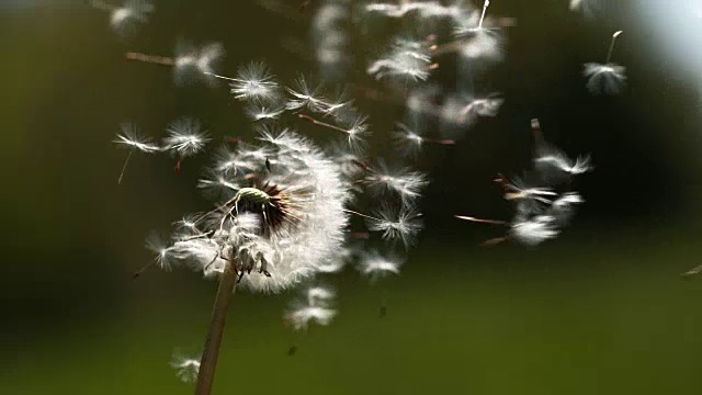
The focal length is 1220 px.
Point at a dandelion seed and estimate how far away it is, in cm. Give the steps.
Pixel: (521, 229)
Opposite edges: (455, 216), (557, 232)
Apparent span = √((557 - 455)² + (232 - 216)²) = 103 px
Real span ≈ 1.4 cm
Distance = focal length · real span / apparent span = 1220 · 1.4 / 103 = 16.6 cm
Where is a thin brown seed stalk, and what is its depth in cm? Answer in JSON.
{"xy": [150, 58], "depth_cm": 18.9}
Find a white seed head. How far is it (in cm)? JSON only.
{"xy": [397, 224], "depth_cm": 16.3}
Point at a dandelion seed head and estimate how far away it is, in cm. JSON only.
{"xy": [403, 63], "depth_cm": 16.9}
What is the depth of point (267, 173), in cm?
15.6
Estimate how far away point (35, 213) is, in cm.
21.5
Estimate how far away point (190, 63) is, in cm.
17.0
